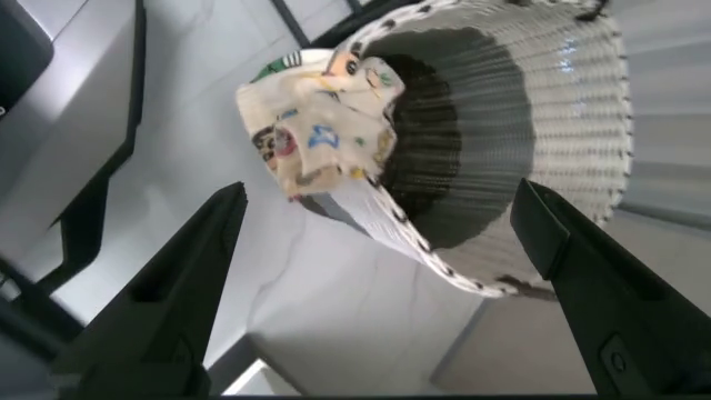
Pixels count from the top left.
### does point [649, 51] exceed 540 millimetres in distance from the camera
yes

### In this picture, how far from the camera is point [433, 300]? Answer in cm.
Roughly 100.3 centimetres from the viewpoint.

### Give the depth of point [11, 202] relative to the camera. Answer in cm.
Depth: 32.7 centimetres.

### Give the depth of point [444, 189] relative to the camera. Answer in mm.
The camera is 738 millimetres from point [444, 189].

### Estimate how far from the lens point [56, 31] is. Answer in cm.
The depth is 31.5 centimetres.

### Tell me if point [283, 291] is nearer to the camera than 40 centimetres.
no

